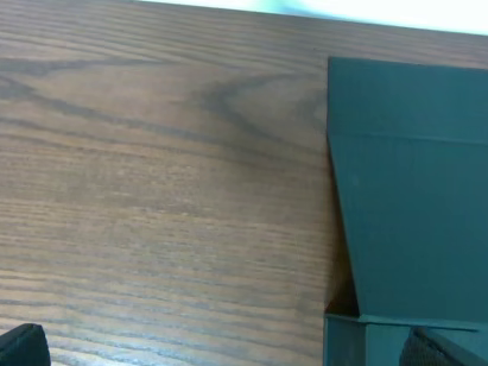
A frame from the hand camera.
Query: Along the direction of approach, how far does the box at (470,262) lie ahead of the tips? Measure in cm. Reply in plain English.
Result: Depth-wise, along the approach, the box at (470,262) lies in front of the fingers by 16.4cm.
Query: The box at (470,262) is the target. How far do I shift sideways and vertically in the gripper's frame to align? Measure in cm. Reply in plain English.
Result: To line the gripper up with the box at (470,262) in its own frame, it should move 18.3cm to the right and 8.6cm down.
